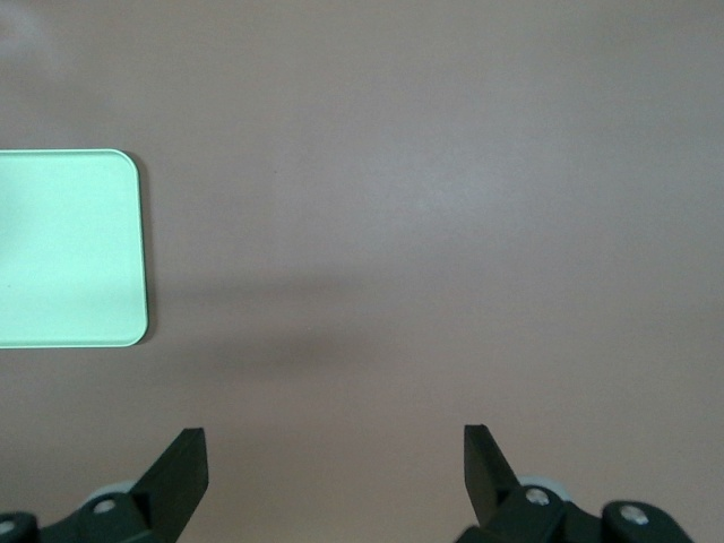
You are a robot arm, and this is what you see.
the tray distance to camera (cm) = 58.9
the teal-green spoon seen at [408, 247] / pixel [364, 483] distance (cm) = not found
